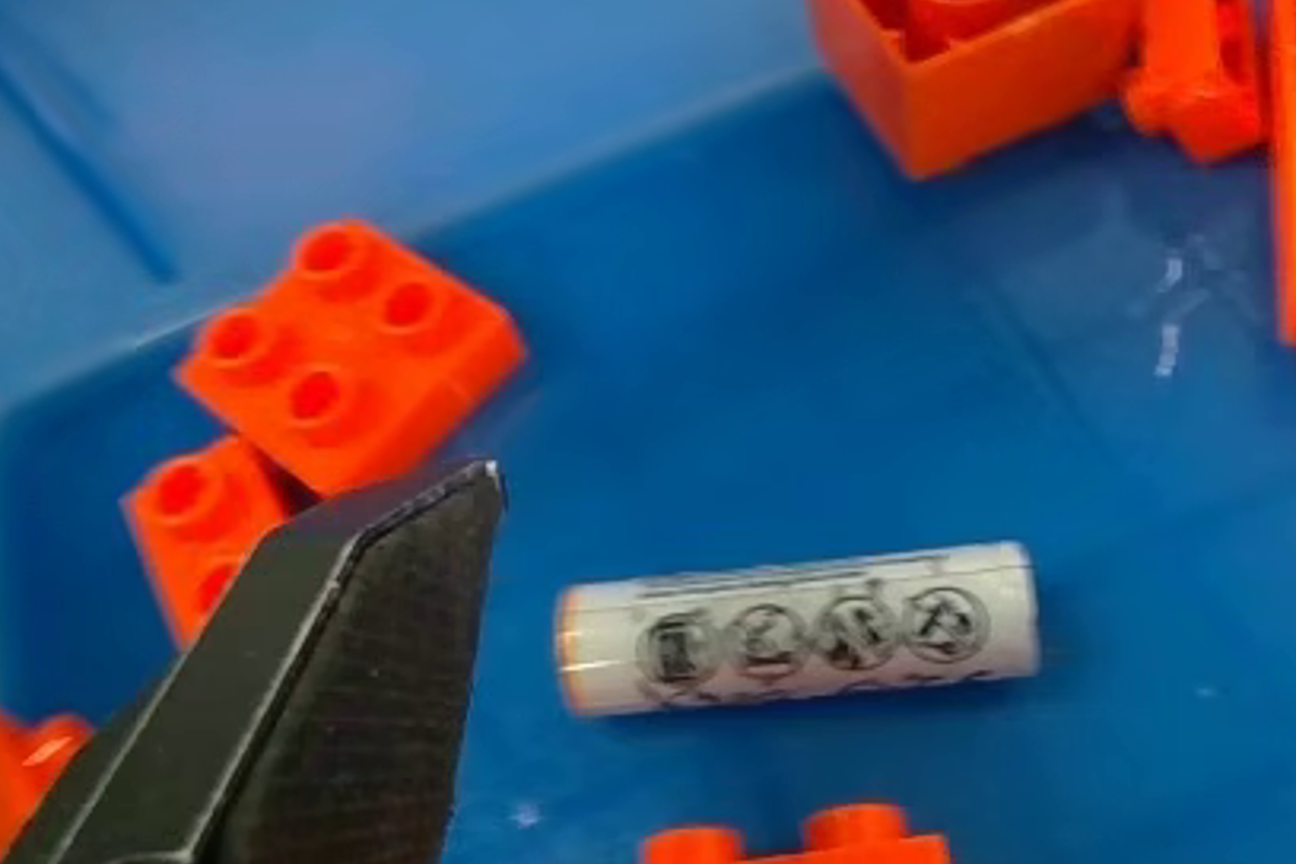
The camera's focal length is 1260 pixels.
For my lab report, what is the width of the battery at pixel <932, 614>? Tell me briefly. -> The battery at pixel <932, 614> is approximately 1.3 cm in width.
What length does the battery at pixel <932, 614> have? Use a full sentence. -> From one end to the other, the battery at pixel <932, 614> is roughly 4.9 cm.
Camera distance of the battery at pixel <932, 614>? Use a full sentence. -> The picture puts the battery at pixel <932, 614> at a depth of 12.7 cm.
